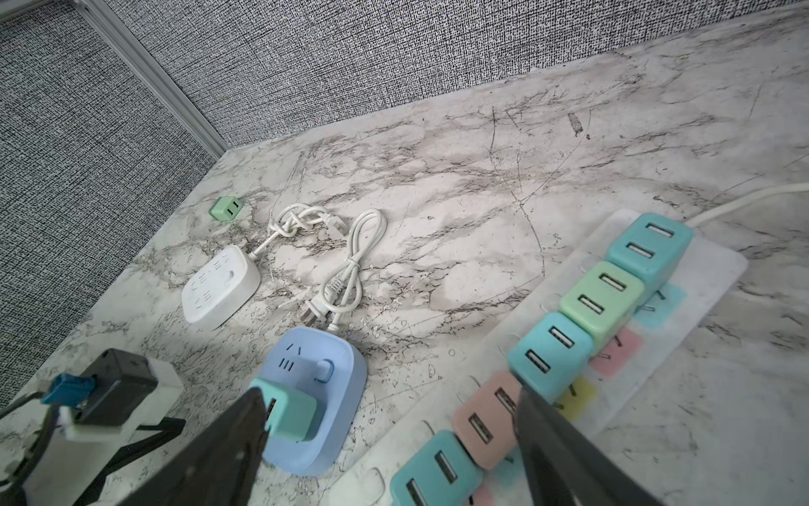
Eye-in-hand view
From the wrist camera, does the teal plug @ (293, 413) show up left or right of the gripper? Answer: left
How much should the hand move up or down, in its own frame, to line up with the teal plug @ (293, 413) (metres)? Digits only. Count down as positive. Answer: 0.094
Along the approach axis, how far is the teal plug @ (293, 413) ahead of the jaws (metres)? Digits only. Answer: 0.062
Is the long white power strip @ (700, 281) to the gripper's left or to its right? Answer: right
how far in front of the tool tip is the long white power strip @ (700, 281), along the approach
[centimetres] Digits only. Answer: 9.3
